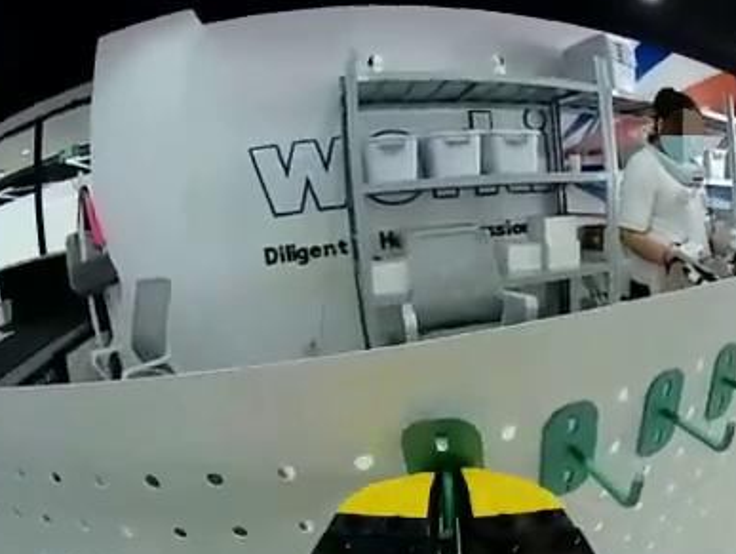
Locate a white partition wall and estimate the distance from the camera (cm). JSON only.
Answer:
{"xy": [202, 198], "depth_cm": 232.4}

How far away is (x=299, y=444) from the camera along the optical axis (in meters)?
0.118

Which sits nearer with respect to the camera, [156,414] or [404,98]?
[156,414]

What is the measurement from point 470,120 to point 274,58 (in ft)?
4.478

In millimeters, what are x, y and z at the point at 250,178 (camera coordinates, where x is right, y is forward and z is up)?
(-744, 2370, 602)

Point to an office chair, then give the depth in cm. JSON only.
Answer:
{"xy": [135, 328], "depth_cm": 188.7}

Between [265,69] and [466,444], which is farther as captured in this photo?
[265,69]

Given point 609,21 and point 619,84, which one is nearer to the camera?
point 619,84

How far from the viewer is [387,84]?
6.324 ft

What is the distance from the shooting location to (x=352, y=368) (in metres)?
0.115

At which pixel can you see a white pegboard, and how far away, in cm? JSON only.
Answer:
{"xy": [164, 474], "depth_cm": 11.5}

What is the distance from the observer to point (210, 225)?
2.361 metres

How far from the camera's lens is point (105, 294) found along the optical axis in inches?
87.87

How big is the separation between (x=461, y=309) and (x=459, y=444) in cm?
196.3

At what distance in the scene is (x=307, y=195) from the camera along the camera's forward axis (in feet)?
8.030

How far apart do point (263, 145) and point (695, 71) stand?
3.972 metres

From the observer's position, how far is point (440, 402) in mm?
120

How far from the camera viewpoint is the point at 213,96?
7.308 ft

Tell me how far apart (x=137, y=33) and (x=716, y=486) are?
3.055 metres

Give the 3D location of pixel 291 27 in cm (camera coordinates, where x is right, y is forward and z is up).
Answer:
(-56.5, 223.7, 160.4)
